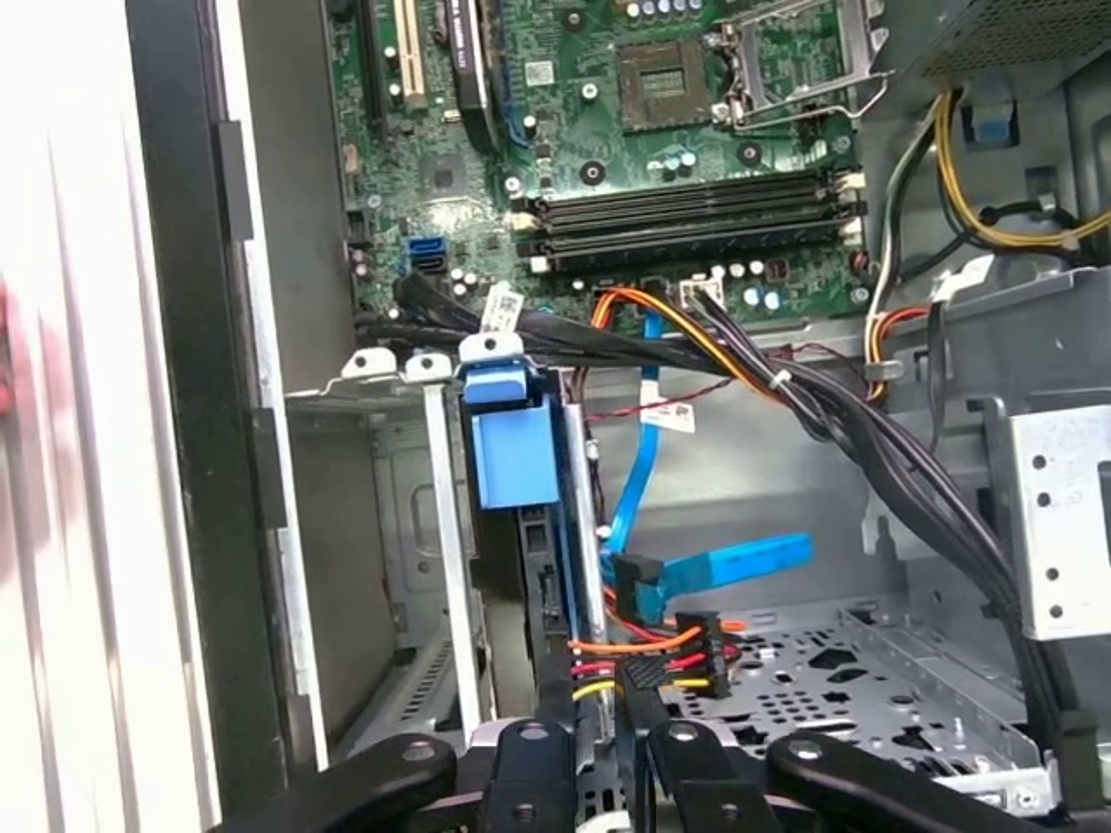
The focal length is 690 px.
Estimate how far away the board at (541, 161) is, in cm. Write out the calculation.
Real size: about 24.2 cm
Edges: (342, 161), (854, 161)
Size in the image = 854 - 342 = 512 px
Distance from the camera = focal length * real size / size in the image = 690 * 24.2 / 512 = 32.6 cm
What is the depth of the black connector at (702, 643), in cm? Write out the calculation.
Real size: about 2.4 cm
Edges: (697, 613), (711, 697)
Size in the image = sqrt((711 - 697)^2 + (697 - 613)^2) = 85 px
Distance from the camera = focal length * real size / size in the image = 690 * 2.4 / 85 = 19.5 cm
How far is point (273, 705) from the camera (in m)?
0.174
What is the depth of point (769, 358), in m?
0.281
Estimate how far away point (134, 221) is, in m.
0.355
